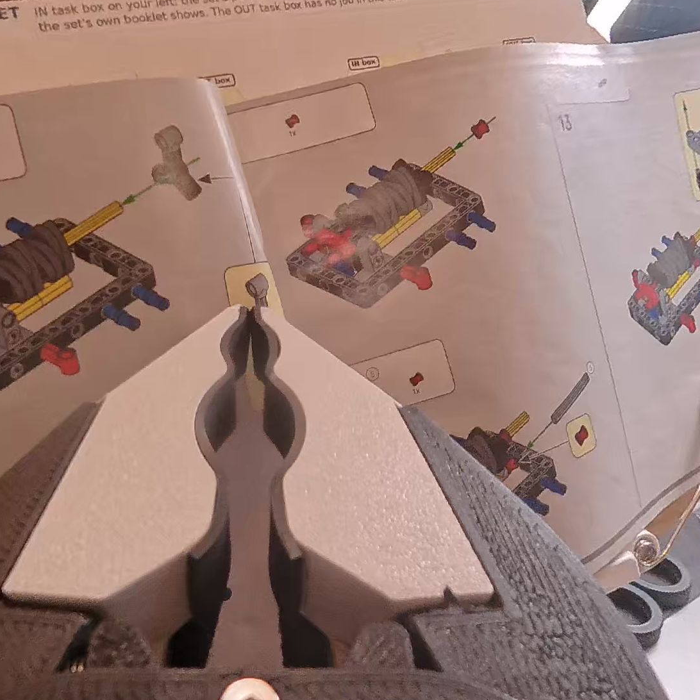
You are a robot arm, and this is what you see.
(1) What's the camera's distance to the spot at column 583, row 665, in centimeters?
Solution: 6 centimeters
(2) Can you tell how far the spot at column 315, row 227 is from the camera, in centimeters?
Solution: 17 centimeters
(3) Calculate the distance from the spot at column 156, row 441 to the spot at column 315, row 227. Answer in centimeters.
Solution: 11 centimeters
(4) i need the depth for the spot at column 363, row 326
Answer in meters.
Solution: 0.18 meters
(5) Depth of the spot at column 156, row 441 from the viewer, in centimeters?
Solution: 8 centimeters
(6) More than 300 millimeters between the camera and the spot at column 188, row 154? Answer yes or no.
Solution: no
